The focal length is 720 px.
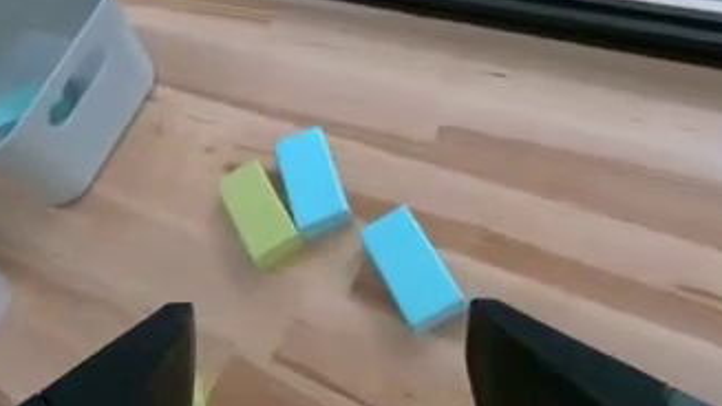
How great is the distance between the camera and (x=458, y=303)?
0.353 metres

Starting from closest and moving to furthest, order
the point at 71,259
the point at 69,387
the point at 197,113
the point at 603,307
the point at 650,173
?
the point at 69,387
the point at 603,307
the point at 650,173
the point at 71,259
the point at 197,113

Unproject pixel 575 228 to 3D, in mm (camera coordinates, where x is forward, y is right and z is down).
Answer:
(371, 105, 13)

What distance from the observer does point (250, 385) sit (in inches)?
14.65

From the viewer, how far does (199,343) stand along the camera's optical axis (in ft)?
1.280

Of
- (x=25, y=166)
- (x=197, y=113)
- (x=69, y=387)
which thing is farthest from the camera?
(x=197, y=113)

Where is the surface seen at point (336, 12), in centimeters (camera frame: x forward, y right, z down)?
(47.9, -1.7, -12.7)

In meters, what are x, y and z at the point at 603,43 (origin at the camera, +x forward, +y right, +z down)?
(0.414, 0.132, -0.088)

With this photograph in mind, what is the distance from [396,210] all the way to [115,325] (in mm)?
178

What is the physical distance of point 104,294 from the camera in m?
0.420

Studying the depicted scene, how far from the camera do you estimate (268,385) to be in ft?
1.214

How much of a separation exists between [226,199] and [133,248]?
7.1 centimetres

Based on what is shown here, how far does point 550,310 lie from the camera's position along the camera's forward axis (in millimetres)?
355

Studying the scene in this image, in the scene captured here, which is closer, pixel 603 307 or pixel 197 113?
pixel 603 307

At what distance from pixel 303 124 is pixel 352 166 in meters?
0.046

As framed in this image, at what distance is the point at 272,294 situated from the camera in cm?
39.3

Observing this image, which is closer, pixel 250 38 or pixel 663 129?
pixel 663 129

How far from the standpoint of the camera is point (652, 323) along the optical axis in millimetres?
342

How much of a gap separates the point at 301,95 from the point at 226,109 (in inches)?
2.05

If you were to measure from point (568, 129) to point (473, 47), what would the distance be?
80mm

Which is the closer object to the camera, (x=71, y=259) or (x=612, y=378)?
(x=612, y=378)

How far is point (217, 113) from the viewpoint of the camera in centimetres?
46.5

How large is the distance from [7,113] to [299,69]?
0.720ft
